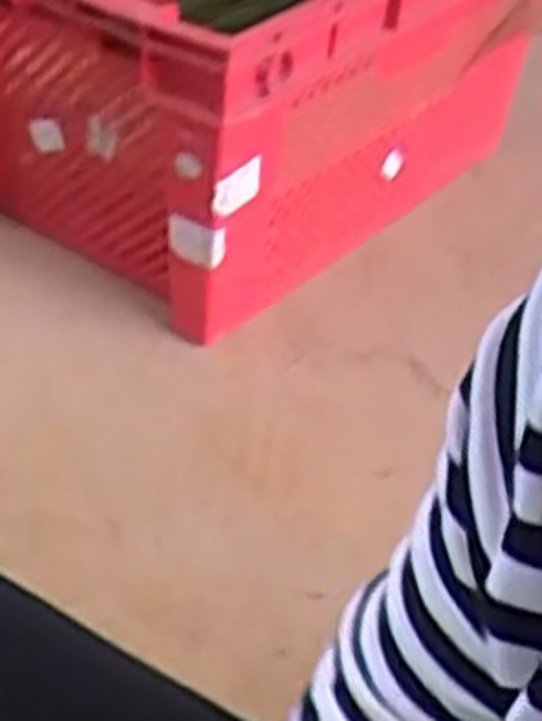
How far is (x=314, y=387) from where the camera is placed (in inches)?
46.19

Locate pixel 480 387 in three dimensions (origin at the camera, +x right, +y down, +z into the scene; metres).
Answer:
(0.047, 0.006, 0.299)

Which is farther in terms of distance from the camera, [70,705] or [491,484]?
[70,705]

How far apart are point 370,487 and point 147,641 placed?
0.249 m

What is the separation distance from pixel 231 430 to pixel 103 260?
264mm

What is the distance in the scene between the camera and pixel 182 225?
1.098 metres

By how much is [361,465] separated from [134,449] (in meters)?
0.194

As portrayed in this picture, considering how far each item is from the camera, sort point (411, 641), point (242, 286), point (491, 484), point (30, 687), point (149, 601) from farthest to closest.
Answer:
point (242, 286), point (149, 601), point (30, 687), point (411, 641), point (491, 484)

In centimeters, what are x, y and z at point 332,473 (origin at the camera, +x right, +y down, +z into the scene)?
(5.2, 9.6, 110.0)

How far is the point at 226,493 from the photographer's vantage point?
108.0 centimetres

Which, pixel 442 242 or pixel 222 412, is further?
pixel 442 242

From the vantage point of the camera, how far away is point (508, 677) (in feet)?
0.924

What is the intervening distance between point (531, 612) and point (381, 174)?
3.483ft

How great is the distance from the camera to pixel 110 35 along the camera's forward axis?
106.3 cm

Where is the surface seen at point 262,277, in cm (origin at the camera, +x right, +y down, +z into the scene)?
(-0.9, -7.7, 122.8)

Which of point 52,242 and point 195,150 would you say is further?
point 52,242

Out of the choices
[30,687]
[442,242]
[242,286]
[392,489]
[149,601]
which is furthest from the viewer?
[442,242]

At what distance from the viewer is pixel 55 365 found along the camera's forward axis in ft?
3.813

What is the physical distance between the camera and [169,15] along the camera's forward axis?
1043 mm

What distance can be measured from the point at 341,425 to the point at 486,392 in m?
0.846

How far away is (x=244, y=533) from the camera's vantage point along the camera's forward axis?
1.045 m

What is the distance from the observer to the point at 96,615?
95.1 cm

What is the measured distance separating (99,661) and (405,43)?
0.824 metres
